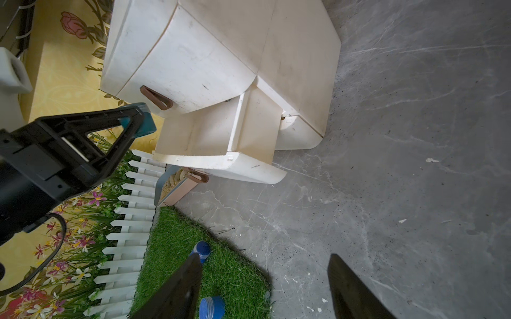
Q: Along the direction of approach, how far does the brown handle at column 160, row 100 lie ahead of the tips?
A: I'd say 170 mm.
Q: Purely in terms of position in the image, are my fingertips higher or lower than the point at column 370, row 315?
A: In the image, the fingertips appear higher than the point at column 370, row 315.
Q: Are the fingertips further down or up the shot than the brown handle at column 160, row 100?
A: The fingertips are further down in the shot.
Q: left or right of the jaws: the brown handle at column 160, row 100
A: Hmm, left.
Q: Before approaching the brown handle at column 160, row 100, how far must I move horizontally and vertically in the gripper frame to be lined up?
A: Shift 128 mm to the left and 50 mm up.
